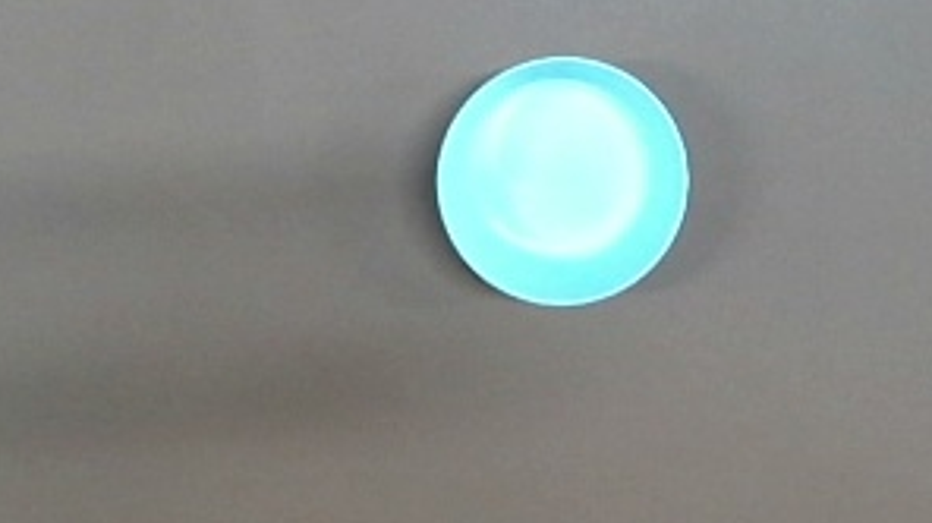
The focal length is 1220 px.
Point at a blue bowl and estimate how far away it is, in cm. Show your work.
Location: (565, 159)
Edges: (439, 181), (687, 181)
Size in the image = 687 - 439 = 248 px
Physical size ≈ 12.2 cm
Depth = focal length × physical size / size in the image = 1220 × 12.2 / 248 = 60.0 cm
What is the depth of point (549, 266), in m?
0.617
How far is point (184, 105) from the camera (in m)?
0.620
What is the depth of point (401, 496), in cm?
66.4
